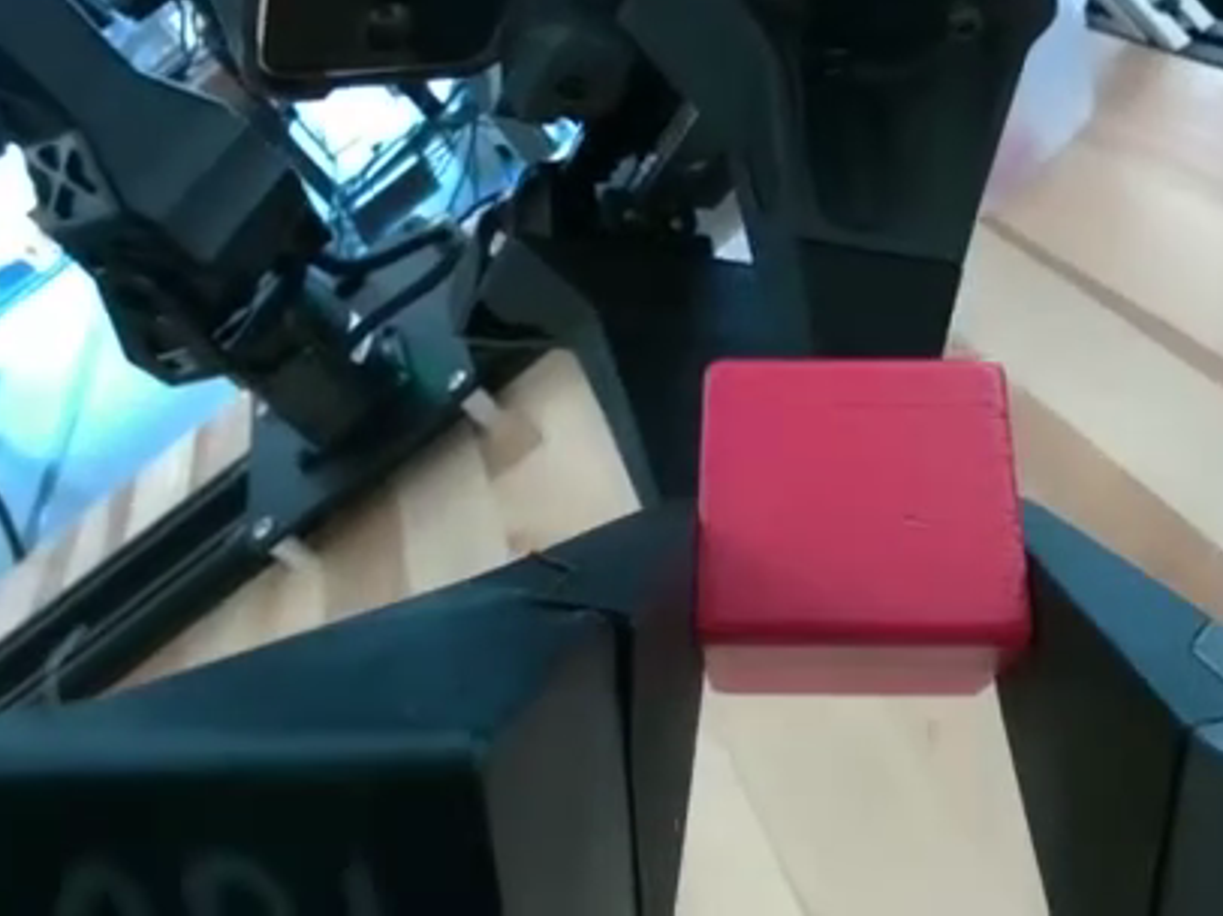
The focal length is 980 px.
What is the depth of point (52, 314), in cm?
377.5
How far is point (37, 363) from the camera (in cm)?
364.1
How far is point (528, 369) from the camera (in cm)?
44.4
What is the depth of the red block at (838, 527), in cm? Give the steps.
Physical span ≈ 3.0 cm
Edge pixels: (703, 527), (1019, 527)
Apparent span = 1019 - 703 = 316 px
Depth = focal length · physical span / apparent span = 980 · 3.0 / 316 = 9.3 cm
